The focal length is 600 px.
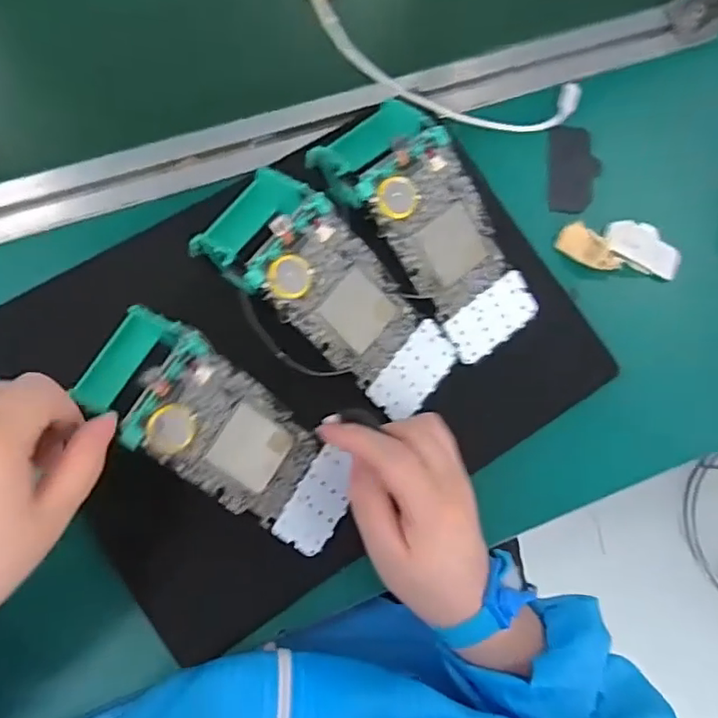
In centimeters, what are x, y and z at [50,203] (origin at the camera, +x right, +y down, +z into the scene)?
(-21.5, -10.5, 41.4)

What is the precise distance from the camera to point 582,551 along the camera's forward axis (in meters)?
1.250

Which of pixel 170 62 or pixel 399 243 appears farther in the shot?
pixel 170 62

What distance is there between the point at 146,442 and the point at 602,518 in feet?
3.735

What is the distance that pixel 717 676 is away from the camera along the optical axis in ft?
4.045

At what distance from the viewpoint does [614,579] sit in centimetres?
123.8

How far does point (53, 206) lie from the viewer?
0.415 m

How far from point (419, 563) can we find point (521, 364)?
208 mm

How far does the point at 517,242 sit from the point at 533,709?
1.001 ft

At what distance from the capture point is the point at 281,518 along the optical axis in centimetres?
34.5

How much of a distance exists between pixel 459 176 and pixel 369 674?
305mm

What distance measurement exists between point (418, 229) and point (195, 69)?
37.4 cm

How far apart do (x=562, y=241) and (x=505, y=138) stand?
0.092m

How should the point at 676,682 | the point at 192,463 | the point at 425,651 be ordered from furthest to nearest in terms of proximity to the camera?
the point at 676,682 > the point at 425,651 > the point at 192,463

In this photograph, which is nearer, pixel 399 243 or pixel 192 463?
pixel 192 463

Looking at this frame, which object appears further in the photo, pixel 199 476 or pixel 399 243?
pixel 399 243

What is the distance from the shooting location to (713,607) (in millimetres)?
1155

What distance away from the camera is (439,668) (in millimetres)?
365

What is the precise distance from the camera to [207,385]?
0.333m

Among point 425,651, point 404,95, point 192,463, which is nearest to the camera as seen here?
point 192,463

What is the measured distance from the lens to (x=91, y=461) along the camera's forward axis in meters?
0.268

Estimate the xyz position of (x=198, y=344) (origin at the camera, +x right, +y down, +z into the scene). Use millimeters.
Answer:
(-92, -7, 335)

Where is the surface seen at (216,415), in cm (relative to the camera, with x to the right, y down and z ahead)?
(-8.3, 3.3, 33.3)
